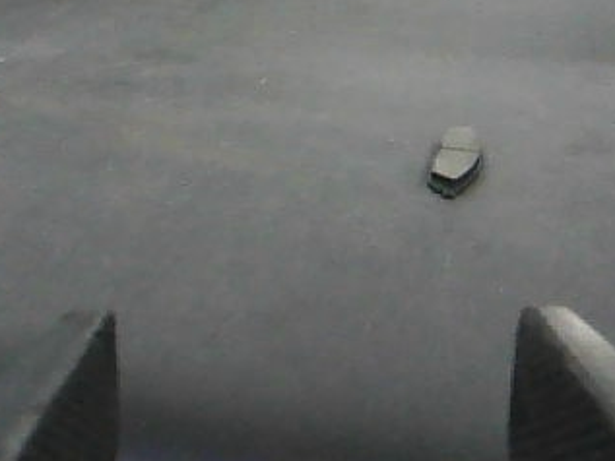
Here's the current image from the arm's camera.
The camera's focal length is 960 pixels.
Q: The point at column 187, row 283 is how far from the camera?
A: 63.6cm
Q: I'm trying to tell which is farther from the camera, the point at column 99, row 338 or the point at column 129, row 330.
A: the point at column 129, row 330
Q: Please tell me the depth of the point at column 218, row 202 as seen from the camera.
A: 72.6cm
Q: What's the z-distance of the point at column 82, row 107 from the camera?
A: 88.2cm
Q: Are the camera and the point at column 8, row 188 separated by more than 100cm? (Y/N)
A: N
